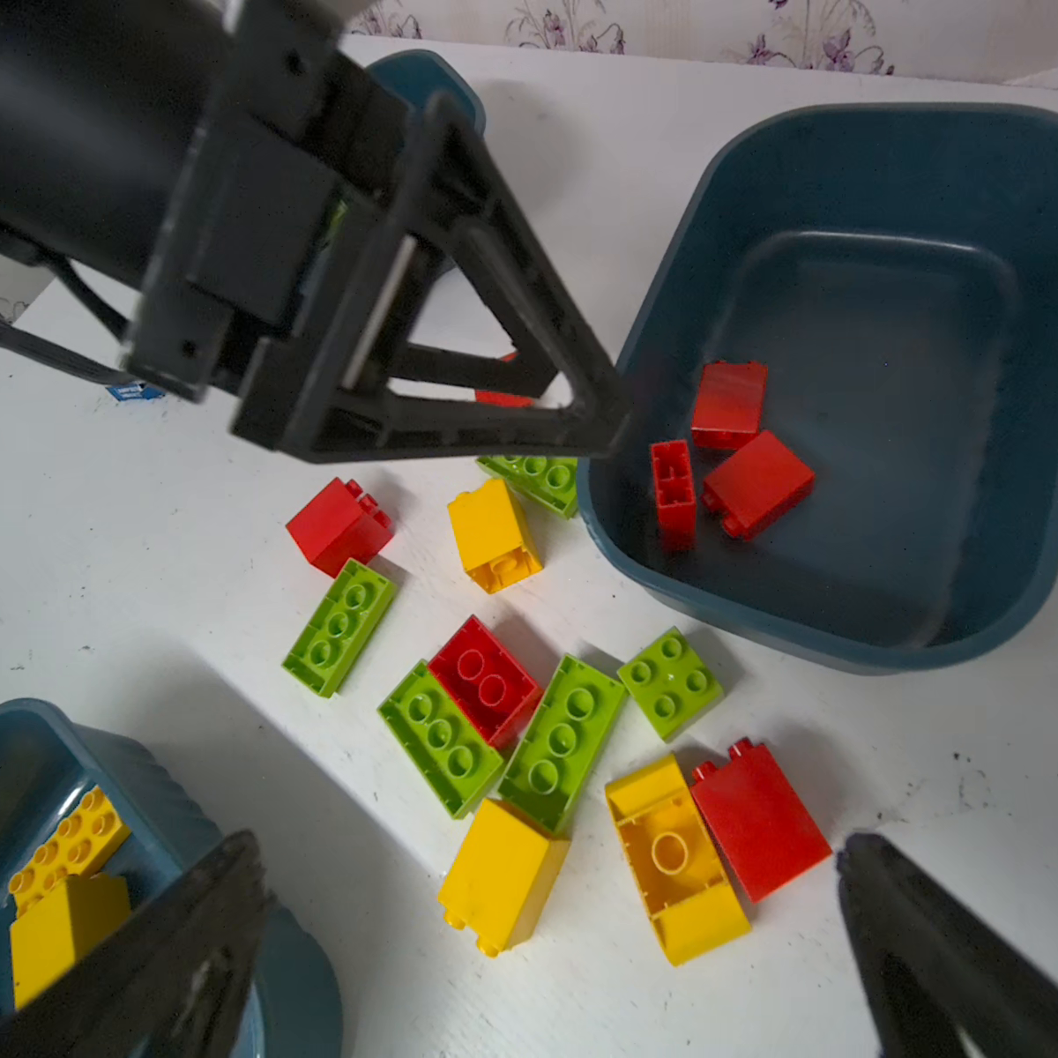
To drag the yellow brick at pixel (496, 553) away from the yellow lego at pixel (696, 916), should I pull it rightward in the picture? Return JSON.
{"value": "no"}

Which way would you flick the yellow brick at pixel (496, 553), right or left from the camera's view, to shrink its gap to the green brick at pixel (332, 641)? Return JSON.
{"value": "left"}

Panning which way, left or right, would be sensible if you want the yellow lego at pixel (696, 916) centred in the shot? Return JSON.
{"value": "right"}

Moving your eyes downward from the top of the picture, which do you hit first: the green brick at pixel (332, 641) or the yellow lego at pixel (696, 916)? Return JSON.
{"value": "the green brick"}

